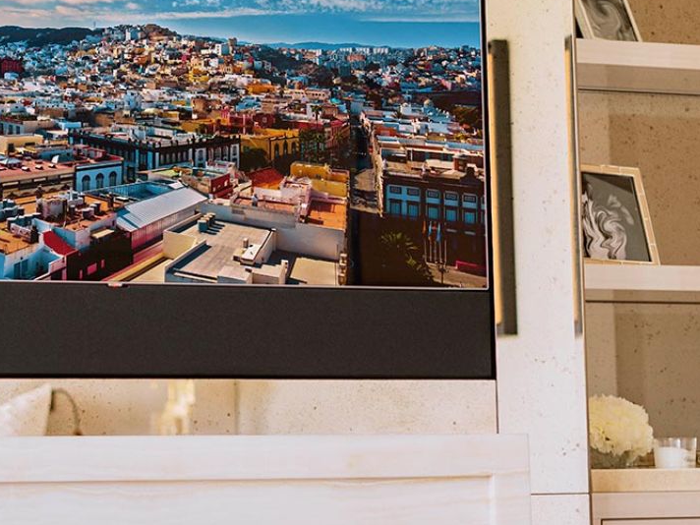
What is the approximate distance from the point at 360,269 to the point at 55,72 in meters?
0.80

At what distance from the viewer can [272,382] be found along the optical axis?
3.09 m

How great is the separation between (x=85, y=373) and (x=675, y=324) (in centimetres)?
145

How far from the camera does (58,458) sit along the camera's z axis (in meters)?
2.66

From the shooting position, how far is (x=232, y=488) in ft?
9.19

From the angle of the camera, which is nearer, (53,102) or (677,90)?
(53,102)

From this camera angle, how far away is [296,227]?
10.3 feet

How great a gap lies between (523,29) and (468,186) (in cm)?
40

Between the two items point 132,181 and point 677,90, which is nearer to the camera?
point 132,181

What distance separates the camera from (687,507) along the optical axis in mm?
3243

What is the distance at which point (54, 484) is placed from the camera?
2.66m

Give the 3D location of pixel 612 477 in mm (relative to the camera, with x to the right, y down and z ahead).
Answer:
(582, 479, 3256)

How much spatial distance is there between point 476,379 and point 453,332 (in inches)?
4.6

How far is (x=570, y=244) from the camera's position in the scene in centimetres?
330

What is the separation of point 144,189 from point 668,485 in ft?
4.41

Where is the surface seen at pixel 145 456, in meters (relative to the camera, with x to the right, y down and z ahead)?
(-0.39, 0.38, 2.72)

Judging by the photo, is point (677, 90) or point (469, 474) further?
point (677, 90)

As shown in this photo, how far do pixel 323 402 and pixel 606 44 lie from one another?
107 centimetres

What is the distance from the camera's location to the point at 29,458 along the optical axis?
2640 millimetres

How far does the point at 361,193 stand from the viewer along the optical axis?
10.5ft

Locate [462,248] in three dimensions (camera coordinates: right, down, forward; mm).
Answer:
(252, -33, 3248)
